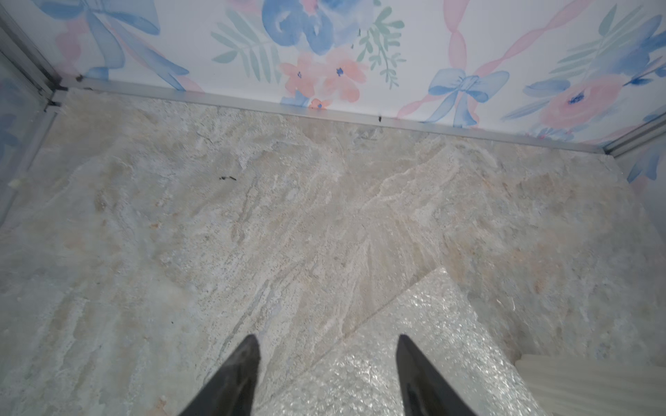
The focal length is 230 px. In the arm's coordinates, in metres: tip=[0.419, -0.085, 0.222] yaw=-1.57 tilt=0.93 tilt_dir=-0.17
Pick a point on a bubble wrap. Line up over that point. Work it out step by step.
Bubble wrap: pixel (350, 384)
Where the gripper would land: (290, 334)
Offset right in the picture ≈ 0.071 m
Offset up in the picture ≈ -0.051 m
Picture right, in the arm's axes = (cos(yaw), sin(yaw)) = (cos(-1.57), sin(-1.57)) = (0.001, -1.000)
Picture up, in the arm's axes = (-sin(yaw), cos(yaw)) = (1.000, 0.001)
Move = offset right × picture right + offset up × picture up = 0.071 × (0.001, -1.000) + (-0.051) × (1.000, 0.001) = (-0.051, -0.071) m
Goal = tip + move = (0.419, -0.085) + (-0.051, -0.071) = (0.368, -0.156) m
Distance to move = √((-0.051)² + (-0.071)²) = 0.087 m
Already lined up (within 0.02 m)? 0.087 ≥ 0.02, so no
